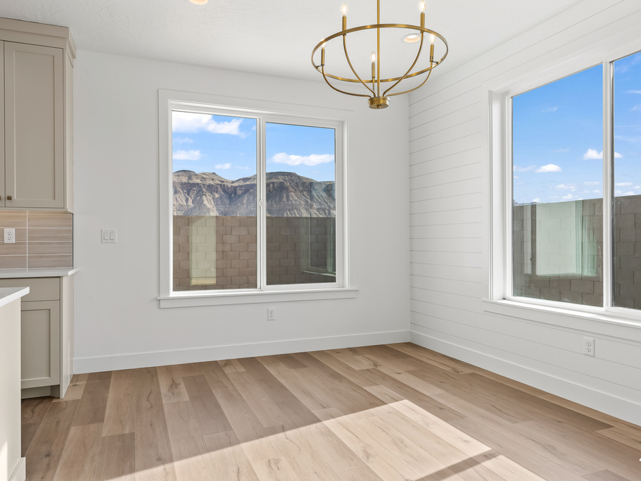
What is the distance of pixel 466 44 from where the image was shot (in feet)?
12.0

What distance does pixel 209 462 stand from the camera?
7.35 ft

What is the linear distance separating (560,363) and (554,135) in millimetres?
1636

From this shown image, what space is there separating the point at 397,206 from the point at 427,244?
54cm

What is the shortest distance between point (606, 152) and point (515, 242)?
1021 mm

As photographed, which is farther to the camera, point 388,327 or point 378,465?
point 388,327

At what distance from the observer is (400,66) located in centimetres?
415

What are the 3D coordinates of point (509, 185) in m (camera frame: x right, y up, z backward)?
(1.55, 0.45, -3.76)

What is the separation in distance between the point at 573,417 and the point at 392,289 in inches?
87.6

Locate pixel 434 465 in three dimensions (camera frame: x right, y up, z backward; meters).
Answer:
(0.56, -1.10, -2.22)

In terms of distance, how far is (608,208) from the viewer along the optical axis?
2928 mm

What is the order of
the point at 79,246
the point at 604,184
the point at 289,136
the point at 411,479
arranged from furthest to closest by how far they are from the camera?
the point at 289,136, the point at 79,246, the point at 604,184, the point at 411,479

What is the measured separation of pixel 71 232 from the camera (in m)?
3.61

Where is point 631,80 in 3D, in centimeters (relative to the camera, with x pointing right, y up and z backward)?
(191, 98, -283)

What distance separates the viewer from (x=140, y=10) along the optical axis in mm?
3034

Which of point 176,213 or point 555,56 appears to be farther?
point 176,213

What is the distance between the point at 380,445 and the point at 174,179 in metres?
2.89

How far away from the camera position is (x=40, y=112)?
3238mm

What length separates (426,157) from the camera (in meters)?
4.58

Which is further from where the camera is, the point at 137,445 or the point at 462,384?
the point at 462,384

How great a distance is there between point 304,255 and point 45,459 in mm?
2791

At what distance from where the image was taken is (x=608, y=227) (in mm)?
2928

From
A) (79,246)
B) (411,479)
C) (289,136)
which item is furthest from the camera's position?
(289,136)
